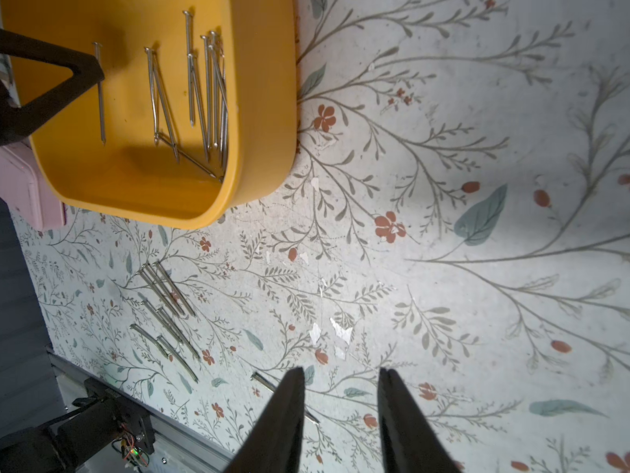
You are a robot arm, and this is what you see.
How far should the hand move laterally to line up with the smooth mustard-yellow plastic tub at (125, 178)? (Unit: mm) 220 mm to the left
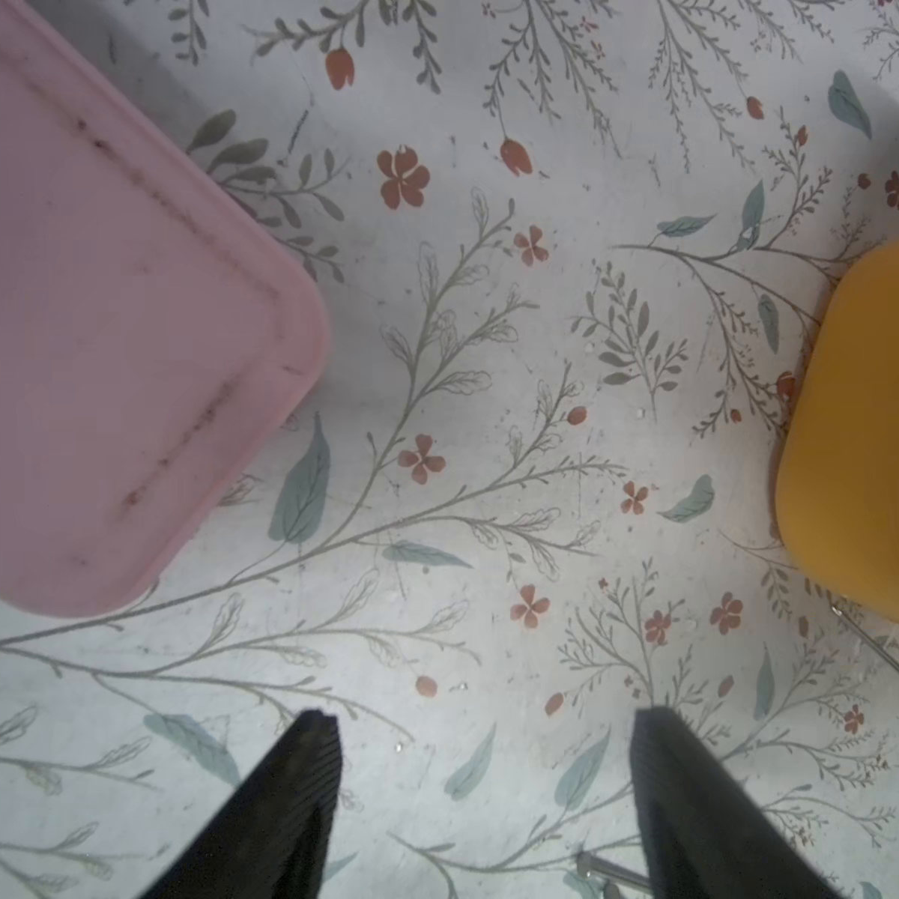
How far should the hand move laterally to line up with the pink case at (48, 338)? (Unit: mm) 84 mm to the left
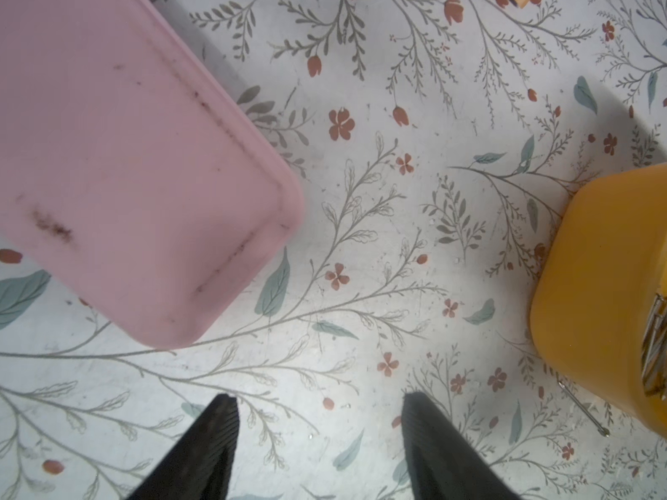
How far should the hand move laterally to line up with the pink case at (79, 128)? (Unit: mm) 80 mm to the left
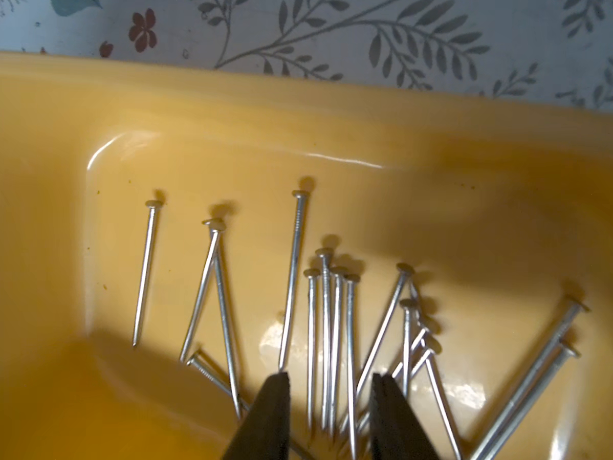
How far should the hand move laterally to line up with the nail at (155, 205)? (Unit: mm) 81 mm to the left
